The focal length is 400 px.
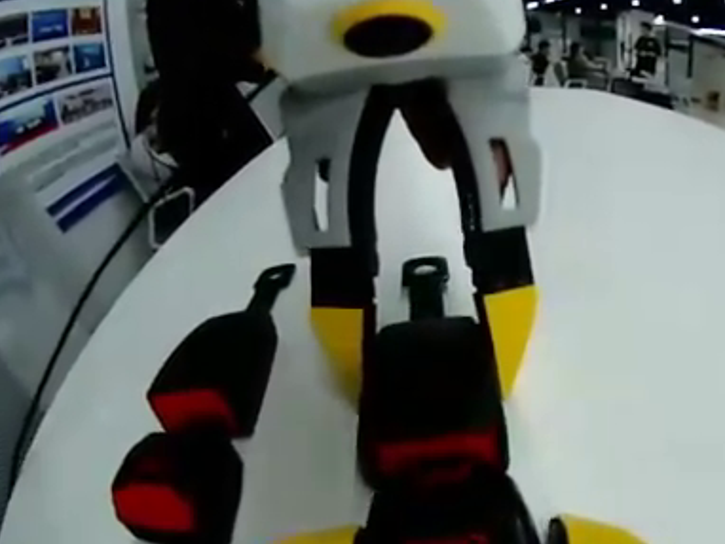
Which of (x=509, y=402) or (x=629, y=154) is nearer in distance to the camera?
(x=509, y=402)

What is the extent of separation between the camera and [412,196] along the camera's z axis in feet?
1.271

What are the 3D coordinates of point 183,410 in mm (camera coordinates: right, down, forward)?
(-82, 55, 157)

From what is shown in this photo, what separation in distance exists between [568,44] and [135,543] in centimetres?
676.7

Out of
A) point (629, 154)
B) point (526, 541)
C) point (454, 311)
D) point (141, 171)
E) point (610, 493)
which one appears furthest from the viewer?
point (141, 171)

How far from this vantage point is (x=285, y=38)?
0.091 meters

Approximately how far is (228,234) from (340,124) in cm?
30.0

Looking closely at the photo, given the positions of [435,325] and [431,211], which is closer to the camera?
[435,325]

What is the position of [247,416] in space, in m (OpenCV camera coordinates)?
(-0.053, 0.060, 0.163)

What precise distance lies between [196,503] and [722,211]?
1.547 ft

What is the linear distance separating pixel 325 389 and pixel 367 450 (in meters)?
0.067

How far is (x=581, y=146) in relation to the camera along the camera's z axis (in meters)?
0.502

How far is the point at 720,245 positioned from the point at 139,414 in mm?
430

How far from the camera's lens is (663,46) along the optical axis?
393.9 cm

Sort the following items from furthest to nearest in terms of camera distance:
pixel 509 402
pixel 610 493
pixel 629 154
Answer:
pixel 629 154, pixel 509 402, pixel 610 493

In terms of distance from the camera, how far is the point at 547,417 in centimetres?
13.9

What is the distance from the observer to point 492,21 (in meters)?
0.087

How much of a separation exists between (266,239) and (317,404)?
0.221 m

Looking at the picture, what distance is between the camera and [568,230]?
0.901ft

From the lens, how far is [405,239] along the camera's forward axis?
0.303m

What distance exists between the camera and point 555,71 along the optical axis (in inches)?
188.63

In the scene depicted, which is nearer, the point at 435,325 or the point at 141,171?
the point at 435,325

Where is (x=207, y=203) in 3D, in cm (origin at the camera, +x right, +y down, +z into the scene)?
(-22.9, -10.7, 55.7)
